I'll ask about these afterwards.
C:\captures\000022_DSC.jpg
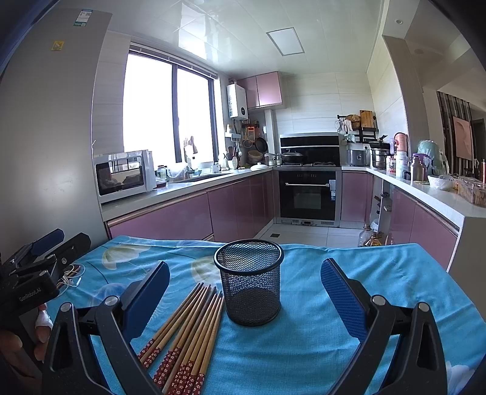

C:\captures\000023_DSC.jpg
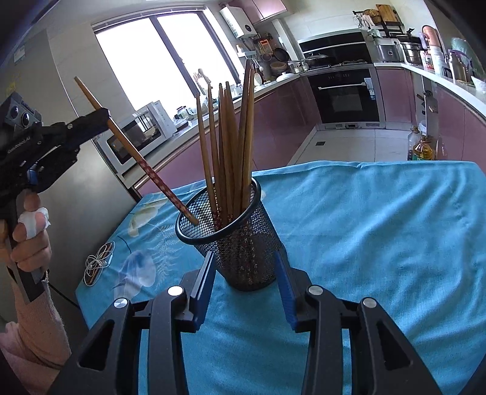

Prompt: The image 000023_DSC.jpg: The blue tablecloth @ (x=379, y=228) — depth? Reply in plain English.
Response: The estimated depth of the blue tablecloth @ (x=379, y=228) from the camera is 17.0 centimeters.

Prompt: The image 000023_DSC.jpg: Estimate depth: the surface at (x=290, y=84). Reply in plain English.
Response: Measured from the camera, the surface at (x=290, y=84) is 160.1 centimeters away.

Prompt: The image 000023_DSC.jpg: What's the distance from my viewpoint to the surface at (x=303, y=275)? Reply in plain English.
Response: The camera is separated from the surface at (x=303, y=275) by 9.0 centimeters.

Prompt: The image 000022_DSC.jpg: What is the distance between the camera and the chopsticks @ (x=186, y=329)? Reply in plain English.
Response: The distance from the camera to the chopsticks @ (x=186, y=329) comes out to 21.2 centimeters.

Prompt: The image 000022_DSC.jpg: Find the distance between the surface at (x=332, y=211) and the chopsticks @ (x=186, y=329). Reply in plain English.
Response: Measured in 3D, the distance from the surface at (x=332, y=211) to the chopsticks @ (x=186, y=329) is 233.5 centimeters.

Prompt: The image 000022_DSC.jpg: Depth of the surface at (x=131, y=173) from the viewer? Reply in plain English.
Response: Along the camera's viewing axis, the surface at (x=131, y=173) is 88.5 centimeters out.

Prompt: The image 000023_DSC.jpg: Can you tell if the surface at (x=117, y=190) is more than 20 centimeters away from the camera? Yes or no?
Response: yes

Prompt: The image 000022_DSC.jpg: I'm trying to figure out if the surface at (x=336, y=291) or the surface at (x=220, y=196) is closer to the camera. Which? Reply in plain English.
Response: Measured from the camera, the closer of the surface at (x=336, y=291) and the surface at (x=220, y=196) is the surface at (x=336, y=291).

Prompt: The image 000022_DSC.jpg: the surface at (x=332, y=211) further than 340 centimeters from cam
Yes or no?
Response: no

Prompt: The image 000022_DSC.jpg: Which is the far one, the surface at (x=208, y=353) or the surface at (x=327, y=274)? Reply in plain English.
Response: Of the surface at (x=208, y=353) and the surface at (x=327, y=274), the camera is farther from the surface at (x=208, y=353).

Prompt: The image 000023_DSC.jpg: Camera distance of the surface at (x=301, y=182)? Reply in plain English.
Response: By my estimate, the surface at (x=301, y=182) is 29.3 centimeters from the camera.

